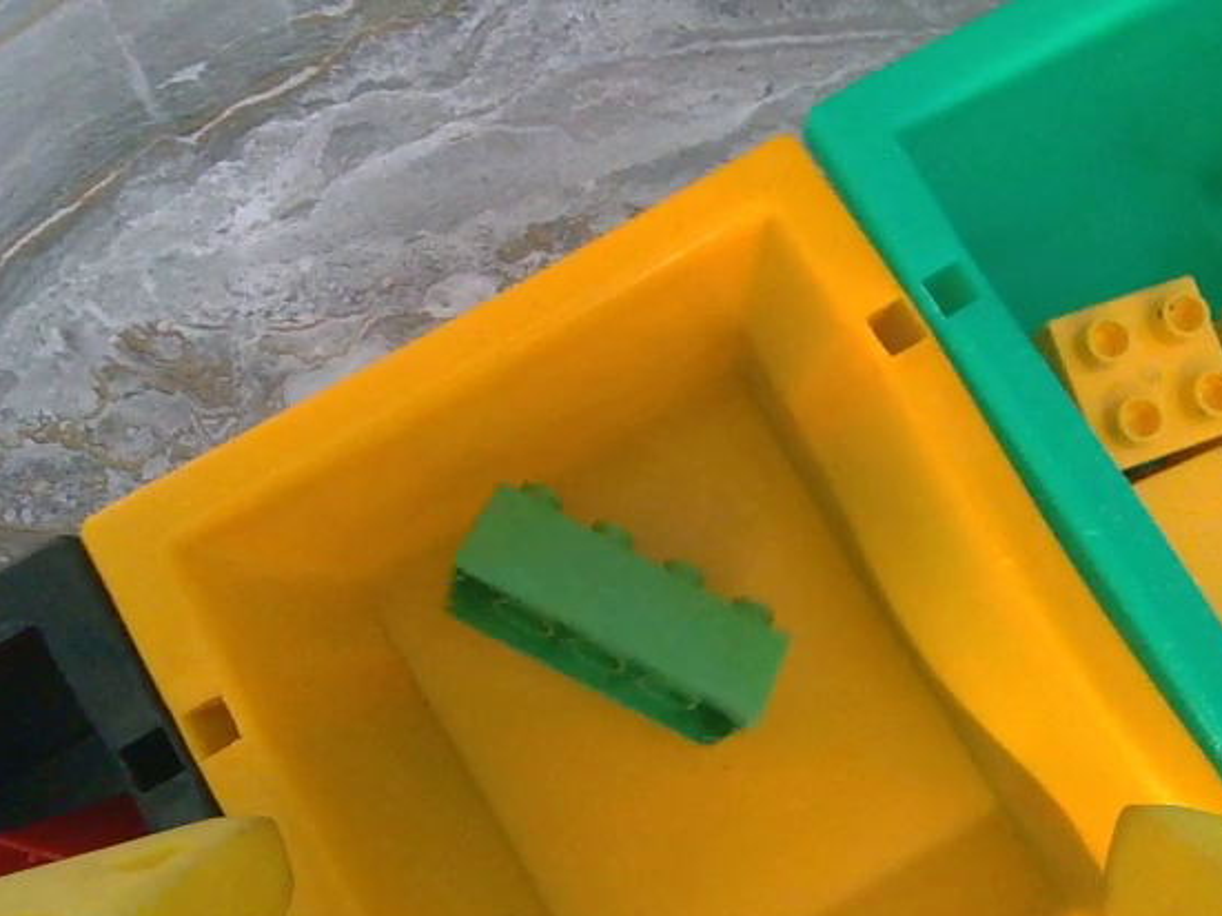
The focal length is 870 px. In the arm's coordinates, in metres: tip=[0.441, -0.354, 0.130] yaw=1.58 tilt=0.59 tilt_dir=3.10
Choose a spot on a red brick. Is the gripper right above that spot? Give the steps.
Red brick: at (38, 843)
Where the gripper would land: (677, 756)
Gap right in the image ≈ -0.112 m
Gap up in the image ≈ -0.010 m
Image right, in the arm's axes = (cos(yaw), sin(yaw)) = (cos(1.58), sin(1.58)) = (-0.009, 1.000)
Image up, in the arm's axes = (-sin(yaw), cos(yaw)) = (-1.000, -0.009)
Move = gap right × image right + gap up × image up = -0.112 × (-0.009, 1.000) + (-0.010) × (-1.000, -0.009) = (0.011, -0.112) m
Goal = tip + move = (0.441, -0.354) + (0.011, -0.112) = (0.452, -0.466) m
Length of the move = √(0.011² + (-0.112)²) = 0.113 m
Lined up (within 0.02 m)? 0.113 ≥ 0.02, so no
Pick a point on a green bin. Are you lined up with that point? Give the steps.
Green bin: at (1003, 134)
Where the gripper would land: (677, 756)
Gap right in the image ≈ 0.058 m
Gap up in the image ≈ 0.112 m
Image right, in the arm's axes = (cos(yaw), sin(yaw)) = (cos(1.58), sin(1.58)) = (-0.009, 1.000)
Image up, in the arm's axes = (-sin(yaw), cos(yaw)) = (-1.000, -0.009)
Move = gap right × image right + gap up × image up = 0.058 × (-0.009, 1.000) + 0.112 × (-1.000, -0.009) = (-0.113, 0.057) m
Goal = tip + move = (0.441, -0.354) + (-0.113, 0.057) = (0.328, -0.297) m
Length of the move = √((-0.113)² + 0.057²) = 0.127 m
Lined up (within 0.02 m)? 0.127 ≥ 0.02, so no
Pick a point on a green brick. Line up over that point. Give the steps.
Green brick: at (619, 611)
Where the gripper would land: (677, 756)
Gap right in the image ≈ -0.011 m
Gap up in the image ≈ 0.030 m
Image right, in the arm's axes = (cos(yaw), sin(yaw)) = (cos(1.58), sin(1.58)) = (-0.009, 1.000)
Image up, in the arm's axes = (-sin(yaw), cos(yaw)) = (-1.000, -0.009)
Move = gap right × image right + gap up × image up = -0.011 × (-0.009, 1.000) + 0.030 × (-1.000, -0.009) = (-0.030, -0.011) m
Goal = tip + move = (0.441, -0.354) + (-0.030, -0.011) = (0.411, -0.365) m
Length of the move = √((-0.030)² + (-0.011)²) = 0.032 m
Lined up before the move (within 0.02 m)? 0.032 ≥ 0.02, so no
